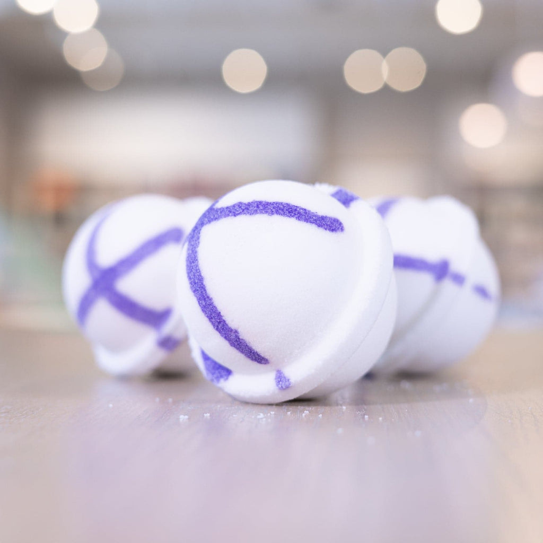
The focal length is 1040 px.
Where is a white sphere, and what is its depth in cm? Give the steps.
Pixel: (287, 291)
Opposite edges: (230, 394), (339, 195)
Span in pixels = √((339 − 230)² + (394 − 195)²) = 227 px
Physical span ≈ 6.5 cm
Distance from the camera = focal length × physical span / span in pixels = 1040 × 6.5 / 227 = 29.8 cm
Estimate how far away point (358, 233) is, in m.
0.304
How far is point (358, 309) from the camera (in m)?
0.291
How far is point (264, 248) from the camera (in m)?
0.295
